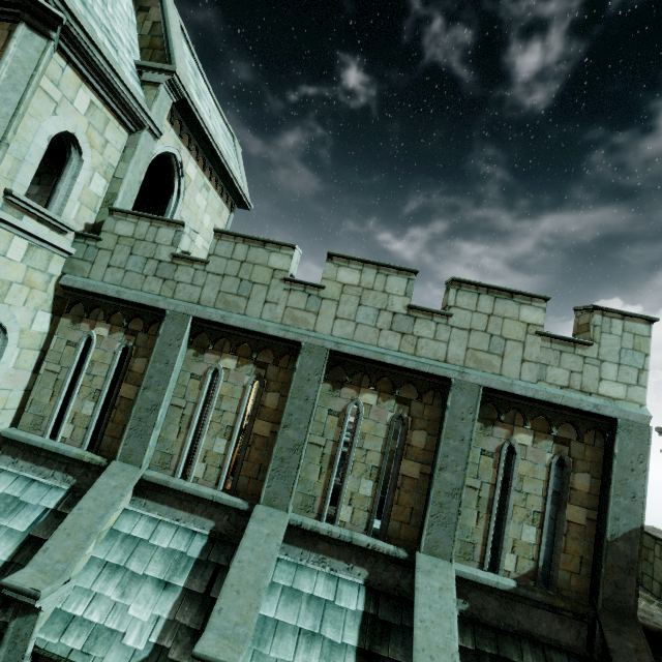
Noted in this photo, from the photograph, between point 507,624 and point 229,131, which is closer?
point 507,624

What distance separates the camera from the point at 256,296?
7.46 m

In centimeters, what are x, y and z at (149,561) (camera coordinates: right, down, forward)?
(-339, 430, 619)

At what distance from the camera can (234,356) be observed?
746 centimetres

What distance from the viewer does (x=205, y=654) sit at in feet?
15.5

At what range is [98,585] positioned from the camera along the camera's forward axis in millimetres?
5848

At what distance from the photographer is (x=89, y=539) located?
19.2ft

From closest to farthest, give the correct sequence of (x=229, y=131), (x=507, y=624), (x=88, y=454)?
1. (x=507, y=624)
2. (x=88, y=454)
3. (x=229, y=131)

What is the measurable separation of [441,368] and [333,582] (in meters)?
4.58

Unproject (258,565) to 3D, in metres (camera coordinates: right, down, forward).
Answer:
(-1.28, 4.11, 5.80)

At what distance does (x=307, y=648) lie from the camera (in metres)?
5.52

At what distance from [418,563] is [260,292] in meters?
6.23

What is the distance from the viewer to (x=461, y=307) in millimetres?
7074

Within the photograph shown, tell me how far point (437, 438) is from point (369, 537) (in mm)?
2355

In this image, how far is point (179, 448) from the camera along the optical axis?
23.5 feet

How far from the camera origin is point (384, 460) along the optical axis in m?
6.77

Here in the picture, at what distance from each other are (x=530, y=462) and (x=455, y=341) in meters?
2.78

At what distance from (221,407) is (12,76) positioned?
738cm

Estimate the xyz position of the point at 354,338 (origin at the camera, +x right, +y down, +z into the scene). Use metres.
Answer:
(0.50, 0.17, 7.12)

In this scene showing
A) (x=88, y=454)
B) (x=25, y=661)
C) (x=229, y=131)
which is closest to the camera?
(x=25, y=661)

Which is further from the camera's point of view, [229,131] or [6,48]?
[229,131]

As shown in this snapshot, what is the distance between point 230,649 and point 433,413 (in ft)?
16.8

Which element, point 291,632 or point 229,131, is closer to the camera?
point 291,632
